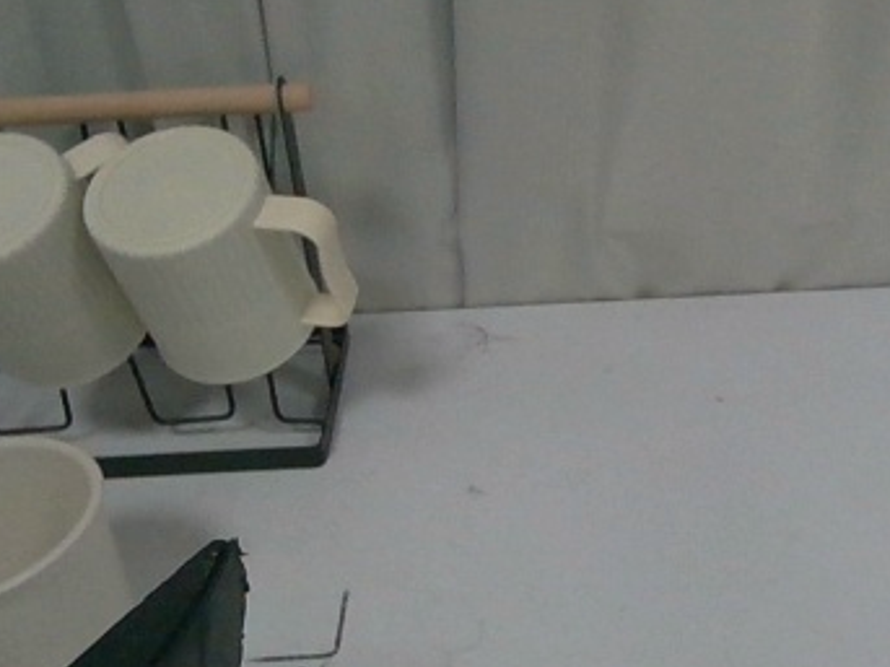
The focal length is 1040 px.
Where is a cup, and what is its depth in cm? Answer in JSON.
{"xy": [190, 229], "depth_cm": 42.1}
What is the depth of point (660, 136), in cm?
57.1
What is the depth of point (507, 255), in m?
0.621
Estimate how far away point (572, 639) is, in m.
0.422
